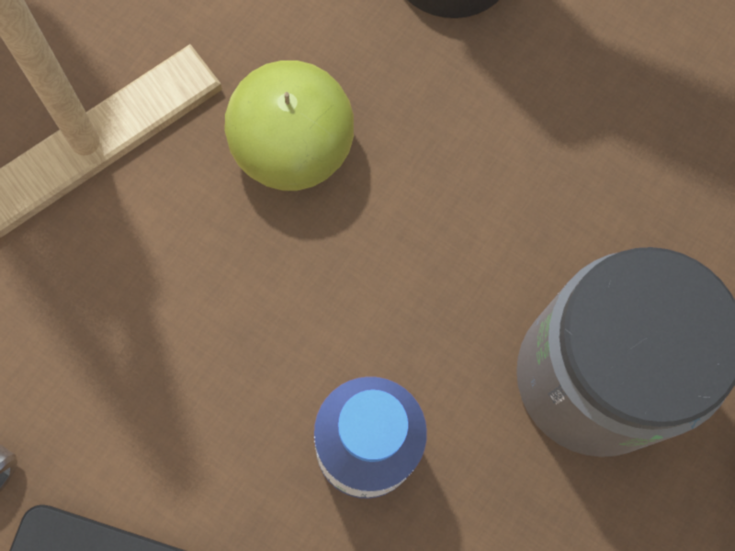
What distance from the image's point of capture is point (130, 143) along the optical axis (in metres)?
0.610

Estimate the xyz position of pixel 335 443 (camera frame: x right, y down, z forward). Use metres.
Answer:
(-0.014, 0.075, 0.495)

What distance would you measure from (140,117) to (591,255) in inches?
10.28

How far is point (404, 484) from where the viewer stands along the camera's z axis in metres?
0.579

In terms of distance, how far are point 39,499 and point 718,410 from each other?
361 millimetres

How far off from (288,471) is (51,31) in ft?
0.938

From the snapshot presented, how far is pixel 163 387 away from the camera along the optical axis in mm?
588

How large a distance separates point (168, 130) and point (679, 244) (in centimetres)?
29.3

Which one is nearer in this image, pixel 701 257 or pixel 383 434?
pixel 383 434

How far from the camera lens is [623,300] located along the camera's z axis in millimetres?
488

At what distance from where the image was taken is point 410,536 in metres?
0.573

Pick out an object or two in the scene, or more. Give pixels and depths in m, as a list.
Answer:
- bottle (369, 436): 0.477 m
- jar (629, 353): 0.483 m

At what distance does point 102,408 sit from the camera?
58.4cm

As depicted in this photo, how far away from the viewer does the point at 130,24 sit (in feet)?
2.096

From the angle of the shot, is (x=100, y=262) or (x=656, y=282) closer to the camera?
(x=656, y=282)

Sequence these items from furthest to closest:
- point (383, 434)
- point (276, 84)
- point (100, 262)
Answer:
1. point (100, 262)
2. point (276, 84)
3. point (383, 434)

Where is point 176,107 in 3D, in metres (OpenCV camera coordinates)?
(-0.106, -0.093, 0.614)

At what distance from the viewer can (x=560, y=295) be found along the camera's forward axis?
0.508 meters
